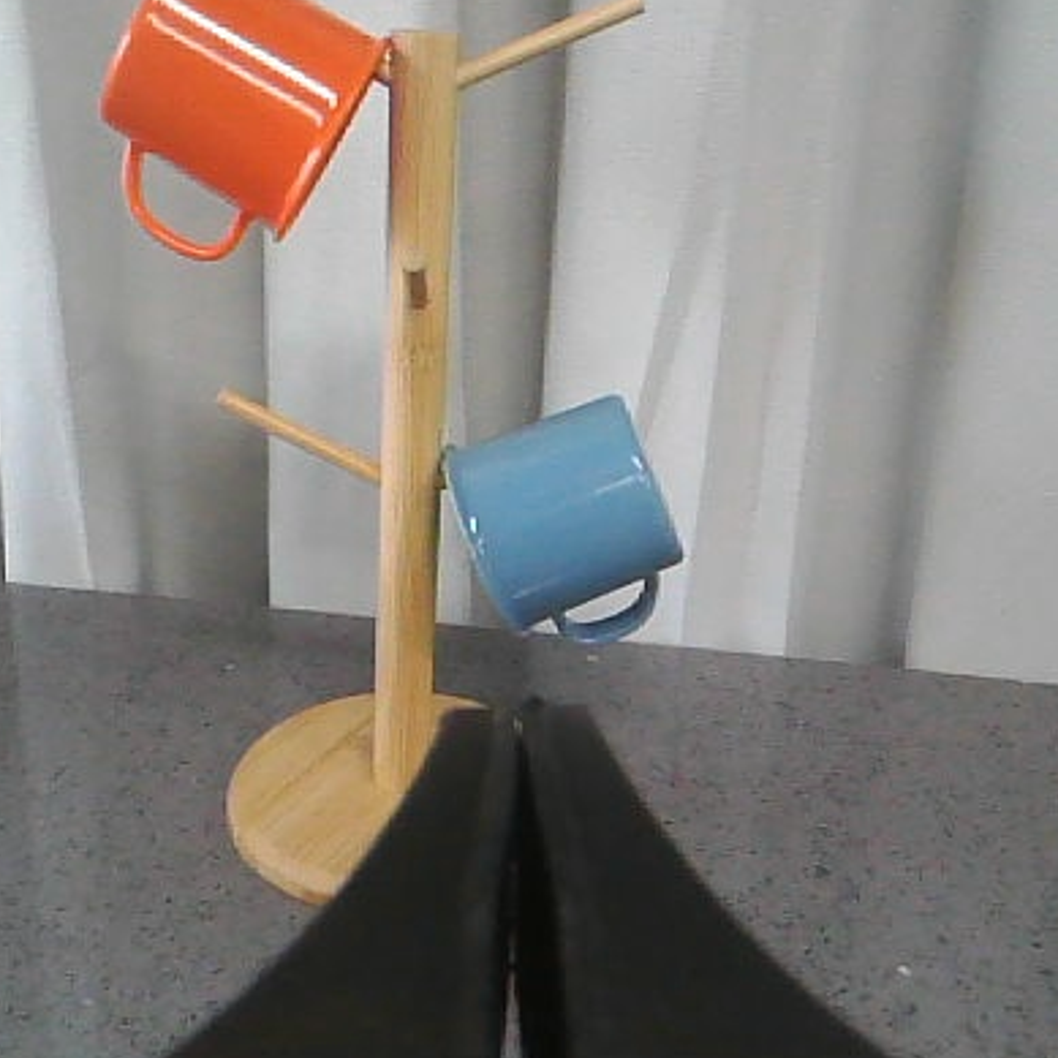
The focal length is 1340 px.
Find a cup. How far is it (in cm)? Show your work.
Pixel: (235, 77)
Edges: (115, 52), (323, 170)
Span in pixels = √((323 − 115)² + (170 − 52)²) = 239 px
Physical span ≈ 7.2 cm
Depth = focal length × physical span ÷ span in pixels = 1340 × 7.2 ÷ 239 = 40.4 cm
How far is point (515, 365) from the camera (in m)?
0.647
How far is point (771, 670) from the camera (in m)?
0.643
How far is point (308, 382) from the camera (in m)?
0.643
